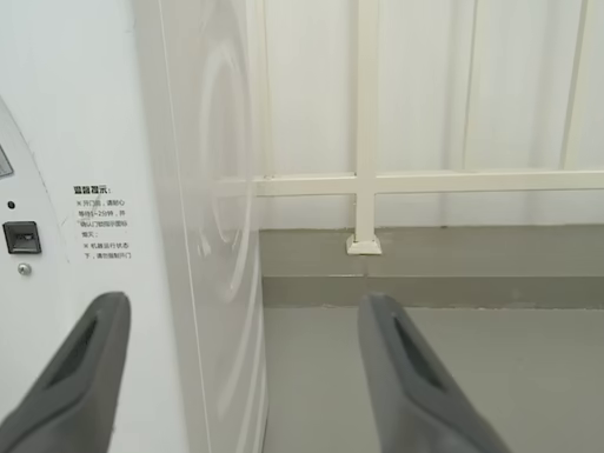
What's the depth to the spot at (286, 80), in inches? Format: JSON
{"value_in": 44.8}
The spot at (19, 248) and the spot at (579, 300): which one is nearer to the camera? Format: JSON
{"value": "spot at (19, 248)"}
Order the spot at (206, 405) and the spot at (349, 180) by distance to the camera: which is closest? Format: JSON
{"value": "spot at (206, 405)"}
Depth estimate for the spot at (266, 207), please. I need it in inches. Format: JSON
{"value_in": 50.2}
